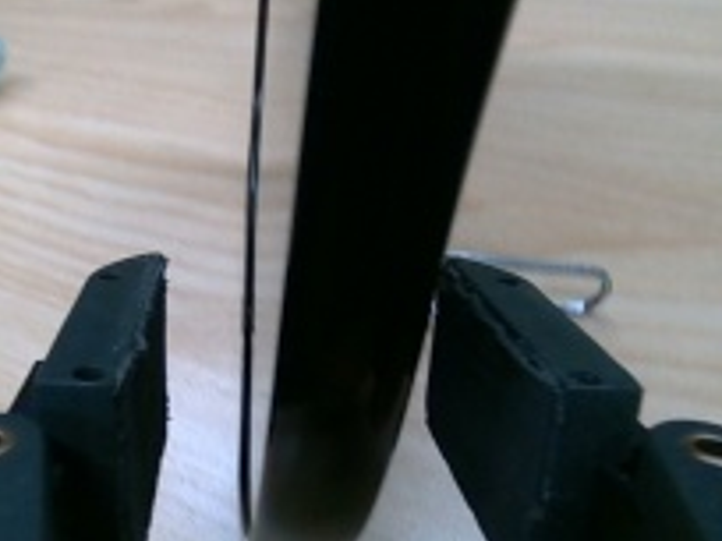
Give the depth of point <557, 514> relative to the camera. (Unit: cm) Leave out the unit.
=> 8.0
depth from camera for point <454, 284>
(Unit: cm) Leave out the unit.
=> 10.0
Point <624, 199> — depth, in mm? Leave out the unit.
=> 226
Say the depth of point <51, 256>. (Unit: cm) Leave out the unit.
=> 21.4
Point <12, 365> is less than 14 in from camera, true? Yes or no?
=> yes
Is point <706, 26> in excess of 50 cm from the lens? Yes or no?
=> no
